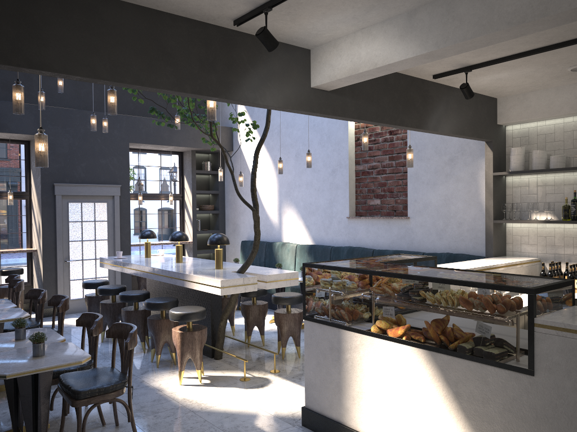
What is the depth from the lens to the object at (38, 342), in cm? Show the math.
Opposite edges: (37, 331), (37, 357)
True size across the line of sight ≈ 17.3 cm
Apparent size = 357 - 331 = 26 px
Focal length ≈ 500 px
Distance = focal length · true size / apparent size = 500 · 17.3 / 26 = 332.7 cm
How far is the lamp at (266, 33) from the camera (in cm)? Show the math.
Opposite edges: (264, 12), (276, 47)
True size across the line of sight ≈ 23.3 cm
Apparent size = √((276 - 264)² + (47 - 12)²) = 37 px
Distance = focal length · true size / apparent size = 500 · 23.3 / 37 = 314.9 cm
